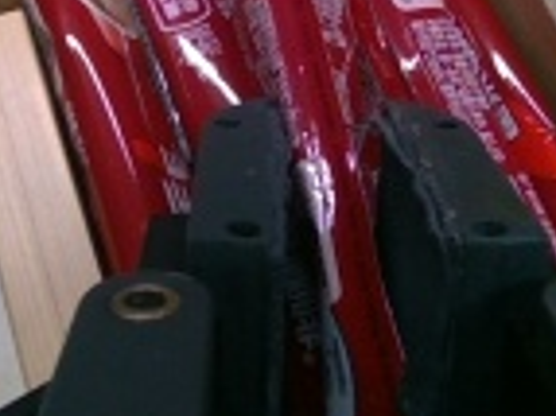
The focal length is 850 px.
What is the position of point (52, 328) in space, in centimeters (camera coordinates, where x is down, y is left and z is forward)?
(1.4, 2.7, 10.2)

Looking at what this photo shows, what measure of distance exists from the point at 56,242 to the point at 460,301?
0.053m

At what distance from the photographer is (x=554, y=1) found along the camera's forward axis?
11.7cm

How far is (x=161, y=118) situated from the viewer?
0.112 metres

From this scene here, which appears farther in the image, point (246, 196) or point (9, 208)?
point (9, 208)

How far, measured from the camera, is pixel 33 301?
0.339 ft

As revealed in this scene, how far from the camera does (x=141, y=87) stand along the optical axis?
11.2 cm

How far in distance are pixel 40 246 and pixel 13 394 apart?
0.254 ft

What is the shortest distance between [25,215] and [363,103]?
46 mm

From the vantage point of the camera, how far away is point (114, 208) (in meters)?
0.103

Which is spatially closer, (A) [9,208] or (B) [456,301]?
(B) [456,301]

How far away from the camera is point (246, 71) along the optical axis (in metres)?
0.113

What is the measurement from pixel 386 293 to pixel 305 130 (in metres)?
0.021

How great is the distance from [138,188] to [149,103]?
0.046 ft

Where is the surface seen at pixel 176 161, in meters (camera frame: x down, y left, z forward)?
(-0.006, 0.013, 0.110)

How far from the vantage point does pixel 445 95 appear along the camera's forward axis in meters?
0.118

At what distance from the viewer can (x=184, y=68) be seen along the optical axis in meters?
0.118

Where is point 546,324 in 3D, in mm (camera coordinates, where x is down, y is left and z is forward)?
(9, -21, 69)

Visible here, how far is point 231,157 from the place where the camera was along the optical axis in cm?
8.5

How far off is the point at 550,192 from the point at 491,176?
3.5 cm
